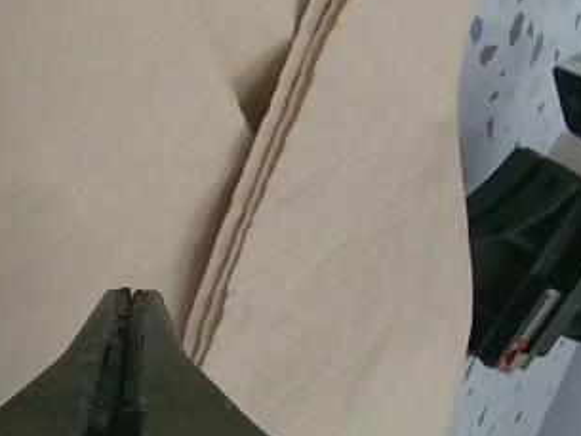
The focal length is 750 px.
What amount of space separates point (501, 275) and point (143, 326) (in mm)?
293

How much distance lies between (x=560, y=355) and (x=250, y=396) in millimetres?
650

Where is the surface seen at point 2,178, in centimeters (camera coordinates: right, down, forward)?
(-7.2, -1.0, 17.9)

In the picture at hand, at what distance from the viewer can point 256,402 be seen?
28.2cm

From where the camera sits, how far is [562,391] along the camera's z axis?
0.921m

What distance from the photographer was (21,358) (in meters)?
0.190

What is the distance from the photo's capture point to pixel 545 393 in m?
0.862

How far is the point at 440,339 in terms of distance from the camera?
364 mm

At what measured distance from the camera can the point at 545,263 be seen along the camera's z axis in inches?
14.82

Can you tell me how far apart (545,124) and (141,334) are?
47.3cm

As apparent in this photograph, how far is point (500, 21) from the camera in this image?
16.48 inches

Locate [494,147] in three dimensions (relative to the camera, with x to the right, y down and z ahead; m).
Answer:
(0.125, -0.045, 0.484)

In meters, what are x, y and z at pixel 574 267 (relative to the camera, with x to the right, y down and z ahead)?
(0.132, 0.023, 0.375)

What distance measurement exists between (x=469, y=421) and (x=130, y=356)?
2.047 feet

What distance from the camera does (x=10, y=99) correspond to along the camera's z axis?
17.4 cm

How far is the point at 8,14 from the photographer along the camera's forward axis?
0.168m
